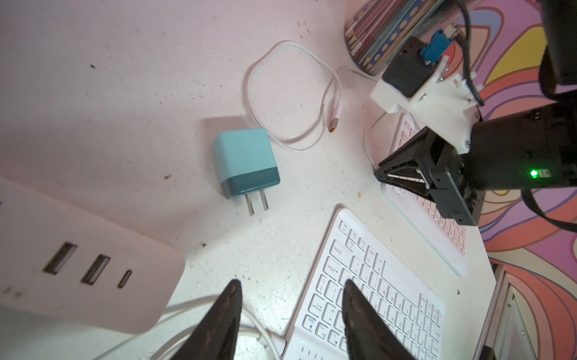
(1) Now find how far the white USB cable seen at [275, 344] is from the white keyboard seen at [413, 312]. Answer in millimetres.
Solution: 198
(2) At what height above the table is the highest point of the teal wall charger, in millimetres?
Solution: 26
